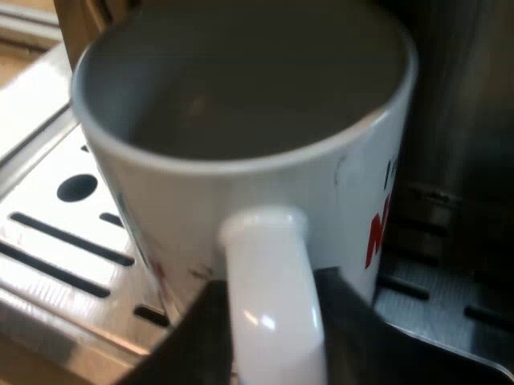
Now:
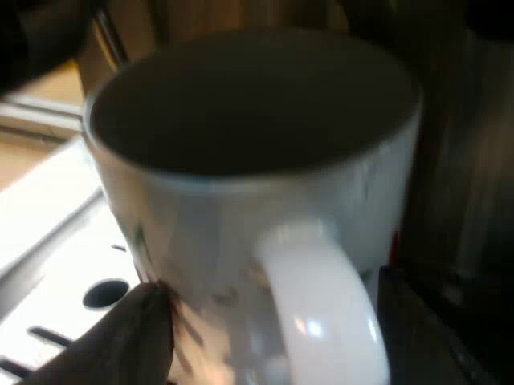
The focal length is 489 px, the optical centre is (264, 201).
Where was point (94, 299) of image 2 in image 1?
[67, 193]
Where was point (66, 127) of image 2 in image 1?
[48, 38]
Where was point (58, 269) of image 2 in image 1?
[36, 167]
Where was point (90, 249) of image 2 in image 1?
[65, 151]
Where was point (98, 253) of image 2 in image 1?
[72, 154]
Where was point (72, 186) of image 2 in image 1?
[51, 94]
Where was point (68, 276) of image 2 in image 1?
[45, 173]
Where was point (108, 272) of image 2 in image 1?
[80, 170]
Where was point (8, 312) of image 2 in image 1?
out of view
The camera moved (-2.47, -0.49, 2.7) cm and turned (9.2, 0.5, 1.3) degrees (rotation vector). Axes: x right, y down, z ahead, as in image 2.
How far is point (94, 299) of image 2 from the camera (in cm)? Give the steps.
Match in image 1: (67, 193)
Lens distortion: small
With the camera's turn undone = (67, 193) rotated by (-9.2, -0.5, -1.3) degrees = (61, 277)
Disparity in x = 61 − 94 = -33 px
Pixels from centre = 61 − 264 = -203 px
Depth = (focal length × move right − pixels from centre × move ahead) / disparity = (489 × (-2.47) − (-203) × 2.7) / (-33) = (-1207.83 − (-548.1)) / (-33) = -659.73 / (-33) = 20.0 cm
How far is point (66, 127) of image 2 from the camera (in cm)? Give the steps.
Match in image 1: (48, 38)
Lens distortion: small
With the camera's turn undone = (48, 38) rotated by (-9.2, -0.5, -1.3) degrees = (49, 126)
Disparity in x = 49 − 66 = -17 px
Pixels from centre = 49 − 264 = -215 px
Depth = (focal length × move right − pixels from centre × move ahead) / disparity = (489 × (-2.47) − (-215) × 2.7) / (-17) = (-1207.83 − (-580.5)) / (-17) = -627.33 / (-17) = 36.9 cm
